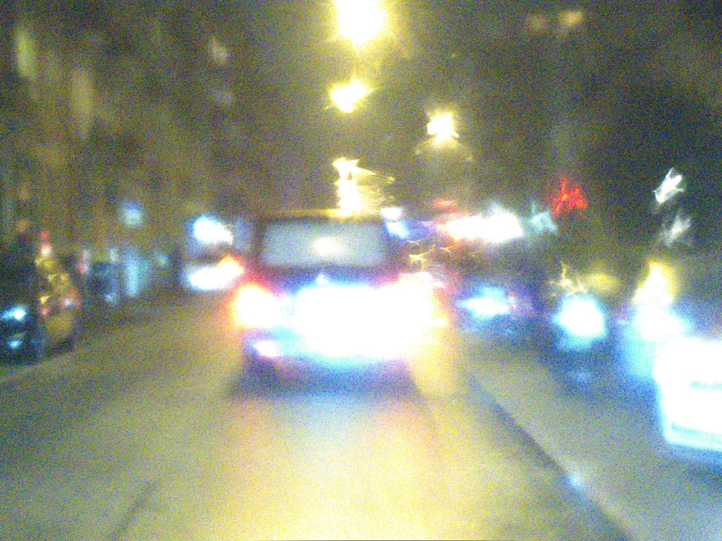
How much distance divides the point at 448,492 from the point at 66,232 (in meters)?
34.2

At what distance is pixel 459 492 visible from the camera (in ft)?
33.2

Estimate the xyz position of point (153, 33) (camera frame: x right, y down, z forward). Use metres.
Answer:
(-8.26, -9.36, 61.49)

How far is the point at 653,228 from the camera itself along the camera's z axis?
149 ft

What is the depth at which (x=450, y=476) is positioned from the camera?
407 inches

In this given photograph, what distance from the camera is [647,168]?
45513 millimetres

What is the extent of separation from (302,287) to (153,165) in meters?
37.3

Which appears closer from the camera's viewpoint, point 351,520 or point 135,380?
point 351,520

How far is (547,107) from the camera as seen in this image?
65452mm

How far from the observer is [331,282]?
16.9 meters

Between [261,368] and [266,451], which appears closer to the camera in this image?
[266,451]

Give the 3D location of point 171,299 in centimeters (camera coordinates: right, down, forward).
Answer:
(-654, 98, 5356)

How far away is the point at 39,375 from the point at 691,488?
11.4 m

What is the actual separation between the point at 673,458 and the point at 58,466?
4.39 metres

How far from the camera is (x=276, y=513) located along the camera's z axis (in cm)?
919

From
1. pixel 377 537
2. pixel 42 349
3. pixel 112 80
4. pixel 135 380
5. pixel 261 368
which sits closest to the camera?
pixel 377 537

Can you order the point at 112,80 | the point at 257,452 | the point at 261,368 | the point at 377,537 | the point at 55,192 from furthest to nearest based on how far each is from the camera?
the point at 112,80 → the point at 55,192 → the point at 261,368 → the point at 257,452 → the point at 377,537

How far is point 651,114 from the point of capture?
45.5 m

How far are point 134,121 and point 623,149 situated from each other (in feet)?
61.5

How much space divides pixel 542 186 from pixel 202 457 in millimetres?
62520

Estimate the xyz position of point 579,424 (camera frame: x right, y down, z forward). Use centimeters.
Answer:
(190, 133, 1345)

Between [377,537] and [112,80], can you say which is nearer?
[377,537]

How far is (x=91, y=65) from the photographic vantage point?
4685 centimetres
